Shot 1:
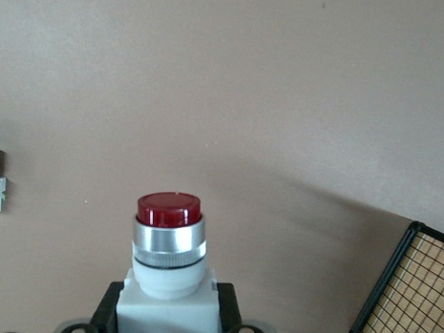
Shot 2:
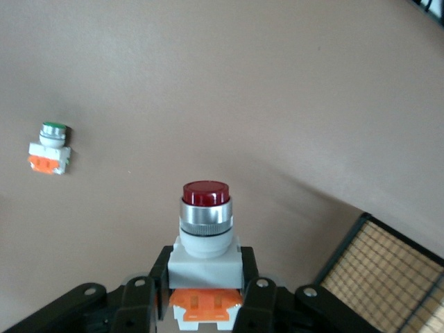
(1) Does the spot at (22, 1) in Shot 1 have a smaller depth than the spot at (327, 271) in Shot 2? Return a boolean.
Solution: true
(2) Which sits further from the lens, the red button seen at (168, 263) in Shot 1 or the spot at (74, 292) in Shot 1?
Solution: spot at (74, 292) in Shot 1
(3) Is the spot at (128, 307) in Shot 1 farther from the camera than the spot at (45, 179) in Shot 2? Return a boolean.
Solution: false
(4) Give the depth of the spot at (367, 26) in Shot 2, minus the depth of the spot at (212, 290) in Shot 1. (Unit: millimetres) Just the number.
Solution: 223
